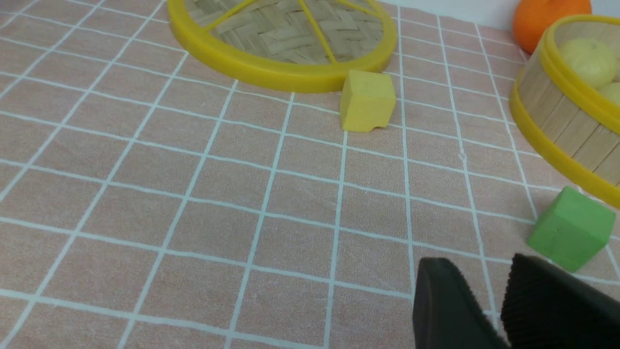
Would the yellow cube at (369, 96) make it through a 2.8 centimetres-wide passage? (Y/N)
N.

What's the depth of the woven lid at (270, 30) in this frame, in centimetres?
Approx. 37.8 centimetres.

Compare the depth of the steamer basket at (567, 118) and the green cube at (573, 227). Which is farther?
The steamer basket.

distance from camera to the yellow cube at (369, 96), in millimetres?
Approx. 325 millimetres.

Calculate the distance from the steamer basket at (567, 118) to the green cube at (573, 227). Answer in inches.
Approx. 4.4 inches.

